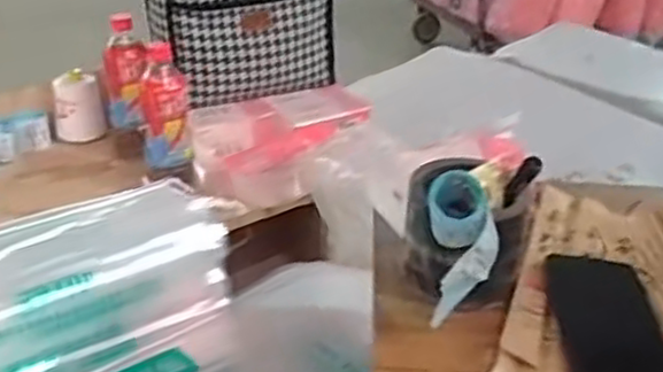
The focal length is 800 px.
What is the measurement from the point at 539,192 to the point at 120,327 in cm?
53.7

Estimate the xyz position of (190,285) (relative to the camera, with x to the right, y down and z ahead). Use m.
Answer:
(-0.185, 0.130, 1.052)

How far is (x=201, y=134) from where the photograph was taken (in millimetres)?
1183

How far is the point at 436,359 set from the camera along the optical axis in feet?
1.982

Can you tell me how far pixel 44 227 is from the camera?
98.8 centimetres

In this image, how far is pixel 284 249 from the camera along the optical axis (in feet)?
4.482

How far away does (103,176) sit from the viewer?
1255 mm

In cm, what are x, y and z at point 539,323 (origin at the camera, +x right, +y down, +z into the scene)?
(16.2, 10.7, 62.7)

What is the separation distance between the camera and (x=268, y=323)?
111.6 centimetres

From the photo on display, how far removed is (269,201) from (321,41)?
0.902 feet

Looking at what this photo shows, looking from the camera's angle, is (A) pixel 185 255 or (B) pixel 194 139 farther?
(B) pixel 194 139

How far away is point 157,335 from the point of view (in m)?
1.043

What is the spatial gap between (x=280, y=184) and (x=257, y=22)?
252mm

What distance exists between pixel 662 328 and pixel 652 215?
0.161 m

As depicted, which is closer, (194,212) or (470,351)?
(470,351)

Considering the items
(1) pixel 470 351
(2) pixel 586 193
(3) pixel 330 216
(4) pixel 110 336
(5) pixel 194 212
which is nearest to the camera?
(1) pixel 470 351

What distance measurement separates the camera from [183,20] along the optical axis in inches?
45.87

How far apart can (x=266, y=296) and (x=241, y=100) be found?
11.98 inches

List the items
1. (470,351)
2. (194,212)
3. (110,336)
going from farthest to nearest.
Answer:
(194,212) → (110,336) → (470,351)

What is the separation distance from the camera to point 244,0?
120.0 centimetres

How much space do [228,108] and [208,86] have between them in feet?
0.143

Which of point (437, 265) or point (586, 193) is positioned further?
point (586, 193)

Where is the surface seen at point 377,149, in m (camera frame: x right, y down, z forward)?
(0.069, -0.054, 1.199)
